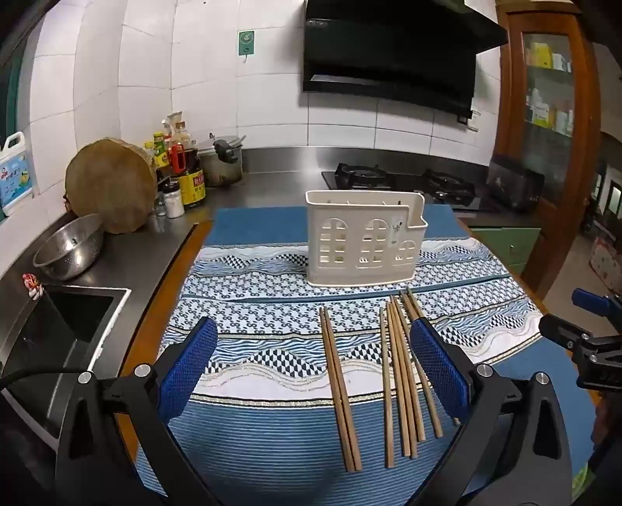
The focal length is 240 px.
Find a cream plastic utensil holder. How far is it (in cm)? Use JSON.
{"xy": [366, 236], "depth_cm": 34.4}
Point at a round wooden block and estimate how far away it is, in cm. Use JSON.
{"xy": [117, 173], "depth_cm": 47.2}
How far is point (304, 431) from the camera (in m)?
0.202
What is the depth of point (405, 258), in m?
0.376
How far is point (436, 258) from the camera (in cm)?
46.4
